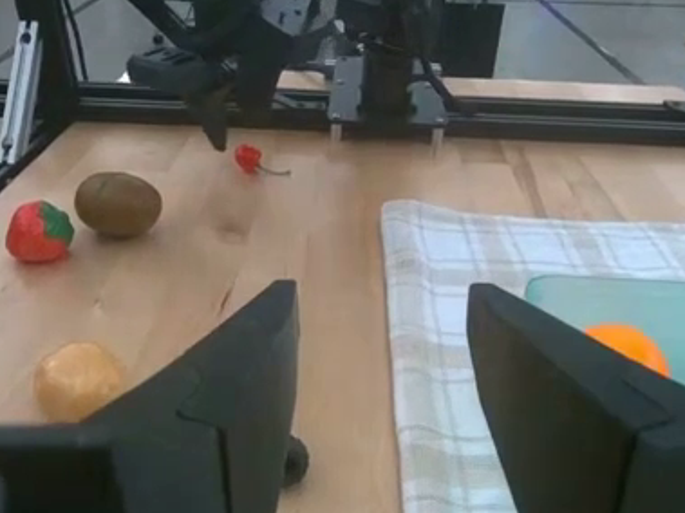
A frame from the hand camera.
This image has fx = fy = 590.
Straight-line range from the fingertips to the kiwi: thirty-seven centimetres.
